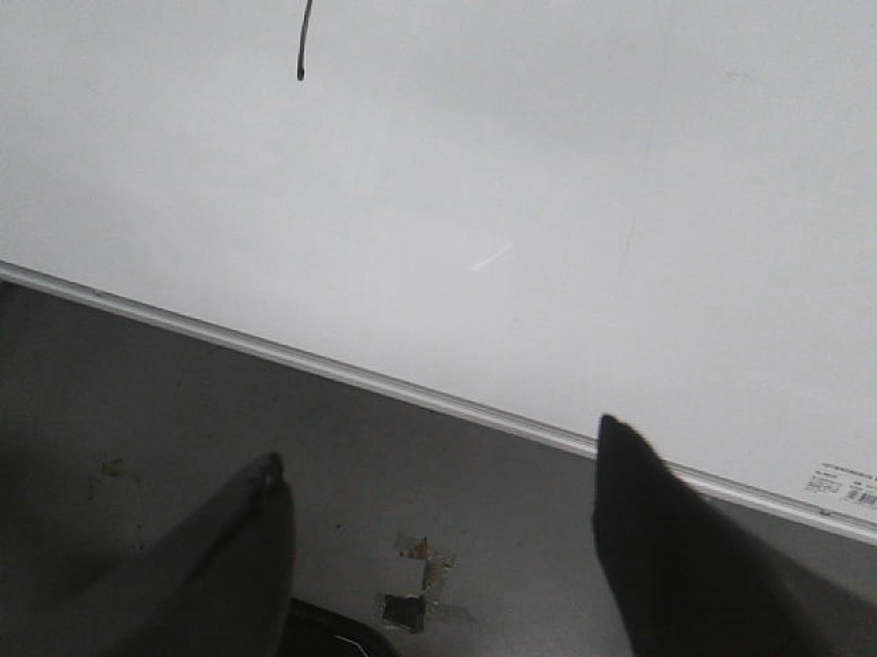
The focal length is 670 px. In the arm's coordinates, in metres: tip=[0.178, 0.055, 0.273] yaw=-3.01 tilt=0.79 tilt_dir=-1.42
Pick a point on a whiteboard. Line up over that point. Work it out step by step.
Whiteboard: at (540, 215)
Spot straight below the gripper: (467, 611)
Error right in the image ≈ 0.050 m
Error up in the image ≈ 0.185 m
Image right, in the arm's axes = (cos(yaw), sin(yaw)) = (cos(-3.01), sin(-3.01)) = (-0.991, -0.131)
Image up, in the arm's axes = (-sin(yaw), cos(yaw)) = (0.131, -0.991)
Move = error right × image right + error up × image up = 0.050 × (-0.991, -0.131) + 0.185 × (0.131, -0.991) = (-0.025, -0.190) m
New position = tip + move = (0.178, 0.055) + (-0.025, -0.190) = (0.153, -0.135) m
Length of the move = √((-0.025)² + (-0.190)²) = 0.192 m
Already lined up (within 0.02 m)? 0.192 ≥ 0.02, so no
